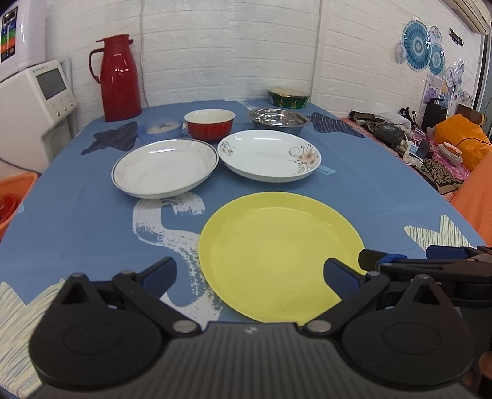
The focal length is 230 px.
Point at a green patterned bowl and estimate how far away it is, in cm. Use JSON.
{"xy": [282, 97], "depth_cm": 72.6}
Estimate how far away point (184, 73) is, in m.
0.707
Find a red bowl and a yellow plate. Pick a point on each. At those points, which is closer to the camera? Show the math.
Red bowl: pixel (207, 125), depth ≈ 42.0 cm
Yellow plate: pixel (265, 247), depth ≈ 26.0 cm
Compare the depths: 26.0 < 42.0
Answer: yellow plate
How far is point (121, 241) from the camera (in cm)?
24.8
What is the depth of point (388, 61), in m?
0.855
